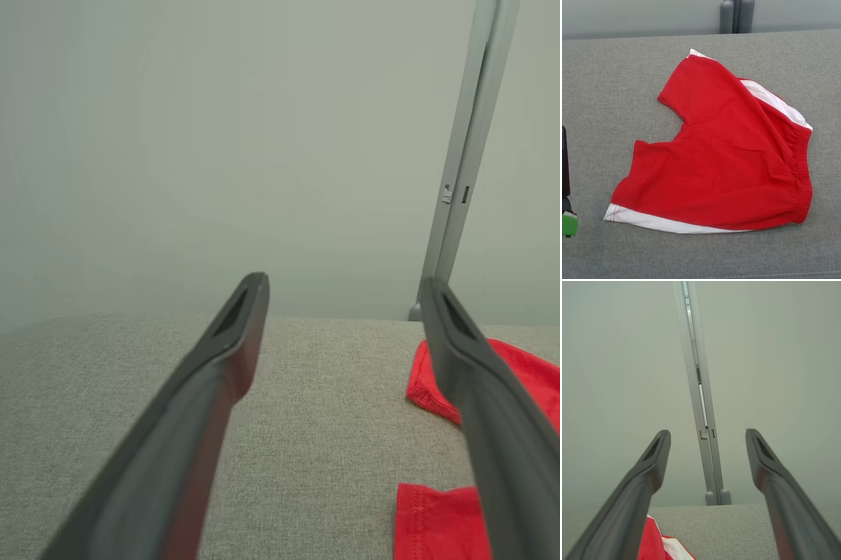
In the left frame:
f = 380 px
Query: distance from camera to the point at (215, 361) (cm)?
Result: Approx. 8.2 centimetres
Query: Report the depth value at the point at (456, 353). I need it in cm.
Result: Approx. 7.8 centimetres
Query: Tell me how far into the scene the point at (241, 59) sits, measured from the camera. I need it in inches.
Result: Approx. 20.8 inches
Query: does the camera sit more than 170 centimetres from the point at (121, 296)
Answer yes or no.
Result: No
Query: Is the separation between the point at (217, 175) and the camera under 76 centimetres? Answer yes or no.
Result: Yes
